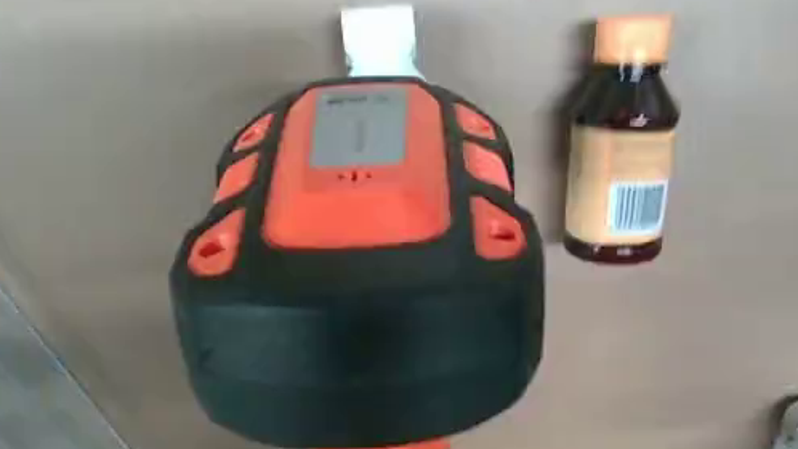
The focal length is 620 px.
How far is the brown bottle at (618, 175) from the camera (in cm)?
24.1
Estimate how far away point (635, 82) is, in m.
0.244
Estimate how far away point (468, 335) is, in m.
0.084
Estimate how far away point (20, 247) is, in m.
0.310
